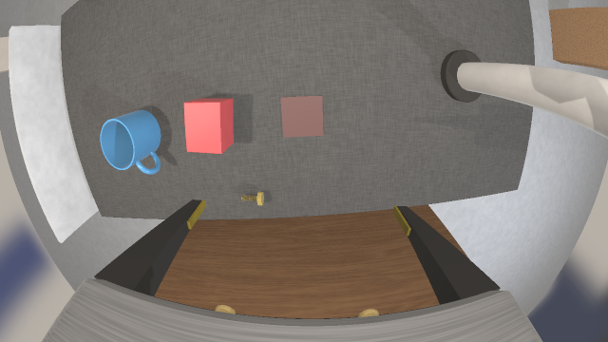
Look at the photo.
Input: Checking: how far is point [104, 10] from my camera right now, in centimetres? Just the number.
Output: 25.7
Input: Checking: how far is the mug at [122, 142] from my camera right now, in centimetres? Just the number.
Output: 34.1
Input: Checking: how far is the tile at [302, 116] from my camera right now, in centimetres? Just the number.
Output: 34.6
